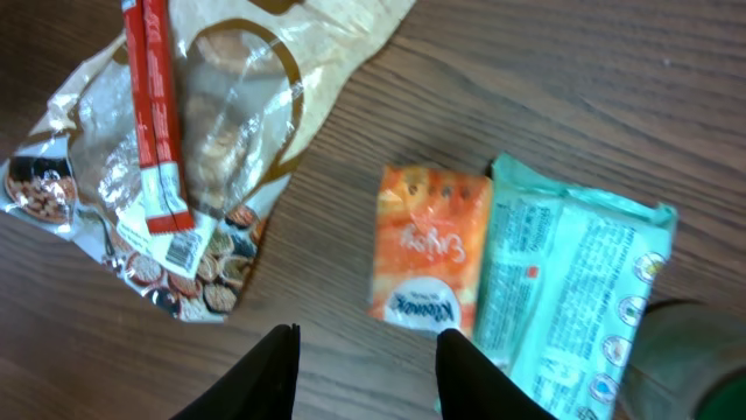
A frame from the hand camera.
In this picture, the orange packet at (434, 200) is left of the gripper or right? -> Pretty sure it's right.
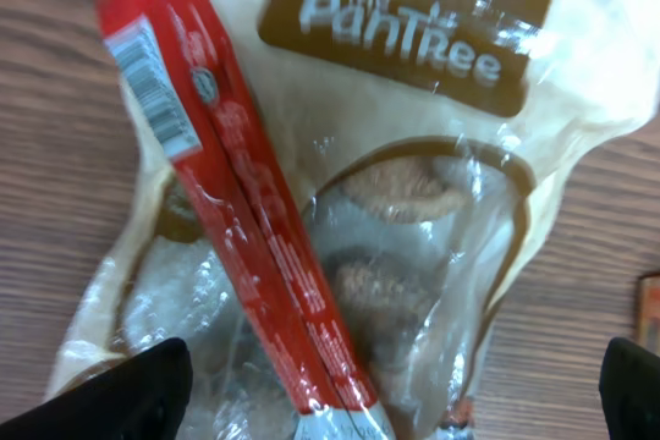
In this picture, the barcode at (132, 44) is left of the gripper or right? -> Pretty sure it's left.
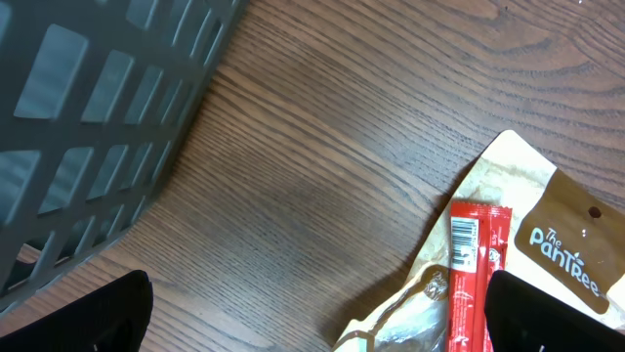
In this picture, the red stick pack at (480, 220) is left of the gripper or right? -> Pretty sure it's right.
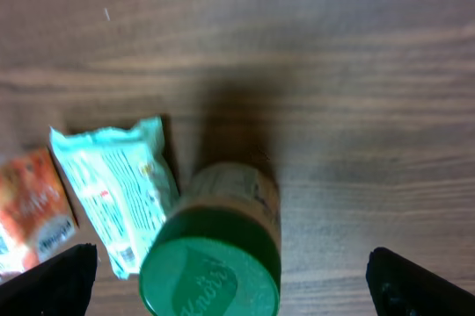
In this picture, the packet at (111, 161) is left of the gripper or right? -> Pretty sure it's left.
